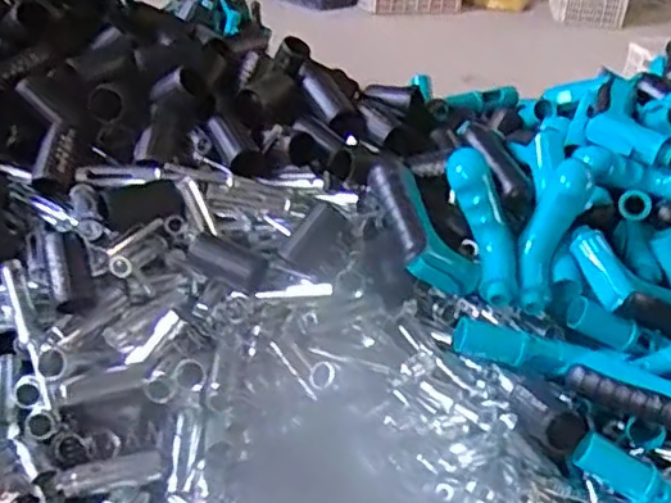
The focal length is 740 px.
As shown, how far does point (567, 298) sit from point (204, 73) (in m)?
0.41

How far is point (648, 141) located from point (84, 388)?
0.56m

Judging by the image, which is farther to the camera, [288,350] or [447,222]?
[447,222]

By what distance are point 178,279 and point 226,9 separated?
2.00 m

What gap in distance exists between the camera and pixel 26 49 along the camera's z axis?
2.370 ft

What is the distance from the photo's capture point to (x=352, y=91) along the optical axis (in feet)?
2.68

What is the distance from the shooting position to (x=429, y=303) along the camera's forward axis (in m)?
0.68

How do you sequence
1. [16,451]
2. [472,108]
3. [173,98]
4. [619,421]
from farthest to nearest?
1. [472,108]
2. [173,98]
3. [619,421]
4. [16,451]

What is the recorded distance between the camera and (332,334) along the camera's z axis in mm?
632

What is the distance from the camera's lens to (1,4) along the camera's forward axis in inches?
28.37

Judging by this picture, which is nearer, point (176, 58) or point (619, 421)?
point (619, 421)

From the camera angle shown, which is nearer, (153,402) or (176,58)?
(153,402)

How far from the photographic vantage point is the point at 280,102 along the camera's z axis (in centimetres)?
75.4

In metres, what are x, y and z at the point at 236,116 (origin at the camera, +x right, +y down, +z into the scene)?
(-0.096, -0.132, 0.734)

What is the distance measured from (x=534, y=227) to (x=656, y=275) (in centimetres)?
12.7

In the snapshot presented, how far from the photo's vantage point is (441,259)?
2.119ft

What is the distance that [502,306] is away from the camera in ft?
2.14

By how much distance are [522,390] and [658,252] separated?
0.22m

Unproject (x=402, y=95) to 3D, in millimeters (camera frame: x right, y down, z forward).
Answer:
(74, -172, 819)

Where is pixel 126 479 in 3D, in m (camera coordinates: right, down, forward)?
(-0.160, 0.174, 0.579)

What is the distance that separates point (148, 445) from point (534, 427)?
29.8cm

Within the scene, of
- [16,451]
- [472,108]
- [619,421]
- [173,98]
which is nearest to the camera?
[16,451]

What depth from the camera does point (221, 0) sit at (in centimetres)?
246.4
